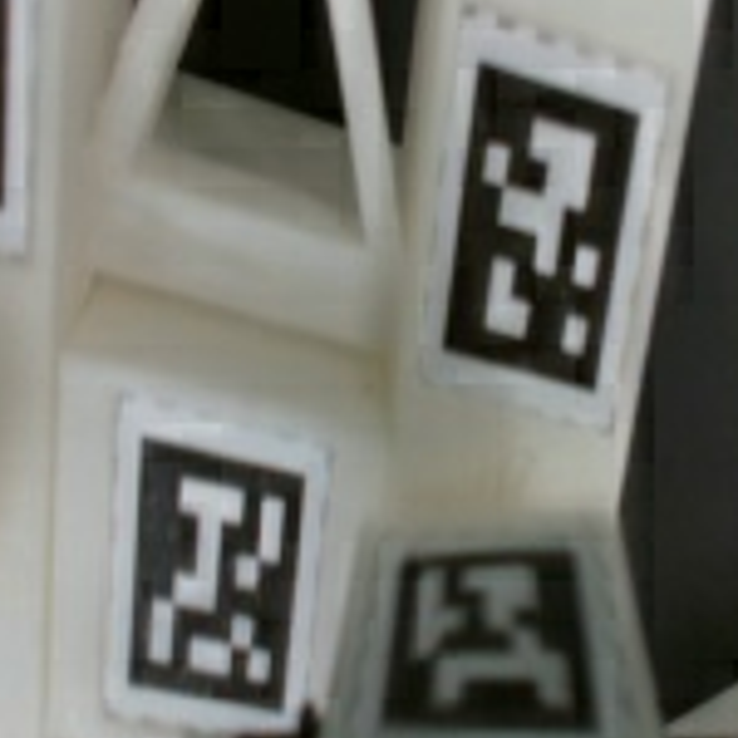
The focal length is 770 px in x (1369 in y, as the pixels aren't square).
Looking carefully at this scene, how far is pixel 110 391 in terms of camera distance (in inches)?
3.92

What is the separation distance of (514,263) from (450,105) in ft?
0.045

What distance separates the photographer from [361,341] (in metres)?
0.107

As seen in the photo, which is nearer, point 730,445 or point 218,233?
point 218,233

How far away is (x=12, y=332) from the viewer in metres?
0.098

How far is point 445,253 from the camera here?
0.313 ft

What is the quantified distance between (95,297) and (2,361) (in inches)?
0.46

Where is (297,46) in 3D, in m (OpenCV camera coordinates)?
(-0.017, -0.042, 0.184)

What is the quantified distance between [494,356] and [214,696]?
0.046 m

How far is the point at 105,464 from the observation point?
0.333 feet

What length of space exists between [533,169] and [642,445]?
0.422 feet

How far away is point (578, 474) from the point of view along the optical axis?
0.100 metres

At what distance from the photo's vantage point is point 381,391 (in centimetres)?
10.4

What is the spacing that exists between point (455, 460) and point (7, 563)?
0.058m

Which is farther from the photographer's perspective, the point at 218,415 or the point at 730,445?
the point at 730,445

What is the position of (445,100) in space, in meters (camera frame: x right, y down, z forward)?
(0.009, -0.018, 0.092)

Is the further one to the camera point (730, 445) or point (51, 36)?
point (730, 445)

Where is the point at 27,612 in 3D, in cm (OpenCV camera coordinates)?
(-4.4, 1.8, 10.4)

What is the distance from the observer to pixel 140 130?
10.3 centimetres

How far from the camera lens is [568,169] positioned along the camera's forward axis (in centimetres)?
9.3
